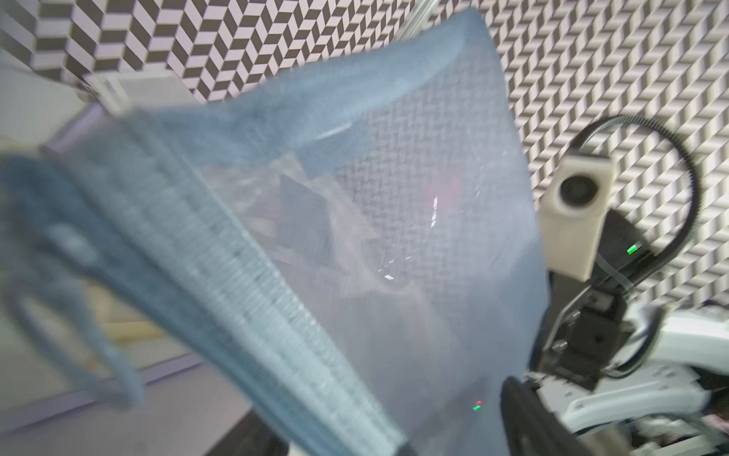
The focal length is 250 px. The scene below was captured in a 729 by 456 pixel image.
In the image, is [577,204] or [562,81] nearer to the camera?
[577,204]

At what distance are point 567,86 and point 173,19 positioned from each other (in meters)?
0.754

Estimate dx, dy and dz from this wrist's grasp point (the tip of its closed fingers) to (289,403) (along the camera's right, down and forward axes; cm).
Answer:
(-1.7, -2.0, -4.5)

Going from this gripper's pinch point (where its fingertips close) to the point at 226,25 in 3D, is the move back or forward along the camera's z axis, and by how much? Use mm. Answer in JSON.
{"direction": "forward", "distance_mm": 343}

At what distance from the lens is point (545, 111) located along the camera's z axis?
58.8cm

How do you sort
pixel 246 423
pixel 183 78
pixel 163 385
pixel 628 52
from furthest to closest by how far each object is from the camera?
pixel 628 52
pixel 183 78
pixel 163 385
pixel 246 423

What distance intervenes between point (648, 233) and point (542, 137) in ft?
0.924

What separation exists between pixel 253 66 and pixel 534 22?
62.5 centimetres

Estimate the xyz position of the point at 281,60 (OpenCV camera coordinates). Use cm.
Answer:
(-20.6, -35.3, 54.3)

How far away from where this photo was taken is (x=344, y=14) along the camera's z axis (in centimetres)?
56.9

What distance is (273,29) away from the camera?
492mm

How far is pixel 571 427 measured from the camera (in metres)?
0.348

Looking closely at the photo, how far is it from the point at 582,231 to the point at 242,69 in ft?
2.000

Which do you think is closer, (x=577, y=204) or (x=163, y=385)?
(x=577, y=204)

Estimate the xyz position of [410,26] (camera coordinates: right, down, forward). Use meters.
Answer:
(0.090, -0.540, 0.697)

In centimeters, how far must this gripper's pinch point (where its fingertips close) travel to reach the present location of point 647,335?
32.7

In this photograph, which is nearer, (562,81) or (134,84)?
(134,84)

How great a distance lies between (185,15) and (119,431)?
1.684ft

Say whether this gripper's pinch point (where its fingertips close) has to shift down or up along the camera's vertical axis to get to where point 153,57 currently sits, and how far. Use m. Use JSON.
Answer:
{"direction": "up", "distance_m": 0.318}

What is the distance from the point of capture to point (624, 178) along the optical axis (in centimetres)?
53.8

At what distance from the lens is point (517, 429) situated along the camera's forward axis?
0.077 meters

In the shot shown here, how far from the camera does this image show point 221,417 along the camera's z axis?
0.776 feet

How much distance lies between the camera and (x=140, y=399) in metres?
0.207

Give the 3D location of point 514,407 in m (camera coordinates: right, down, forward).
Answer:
(0.042, 0.049, 0.079)

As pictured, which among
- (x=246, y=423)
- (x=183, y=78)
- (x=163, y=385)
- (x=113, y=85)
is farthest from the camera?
(x=183, y=78)

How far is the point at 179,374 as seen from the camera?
23.5 centimetres

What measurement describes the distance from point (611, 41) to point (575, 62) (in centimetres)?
6.4
